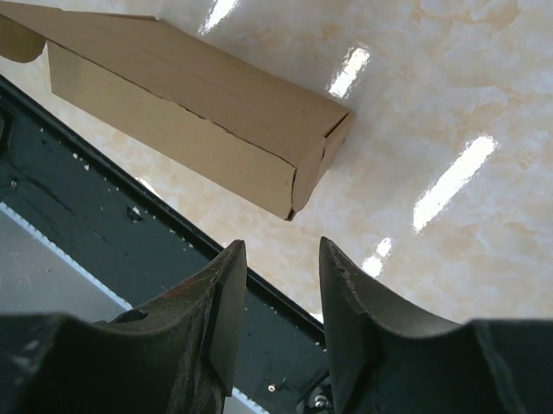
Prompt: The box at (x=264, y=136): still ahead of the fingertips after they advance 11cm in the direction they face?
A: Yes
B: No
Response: B

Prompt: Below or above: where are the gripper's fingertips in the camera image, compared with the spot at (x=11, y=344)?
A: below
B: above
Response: B

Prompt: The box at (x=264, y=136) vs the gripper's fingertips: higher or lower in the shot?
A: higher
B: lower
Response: A

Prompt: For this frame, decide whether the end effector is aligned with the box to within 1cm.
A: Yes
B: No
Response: B

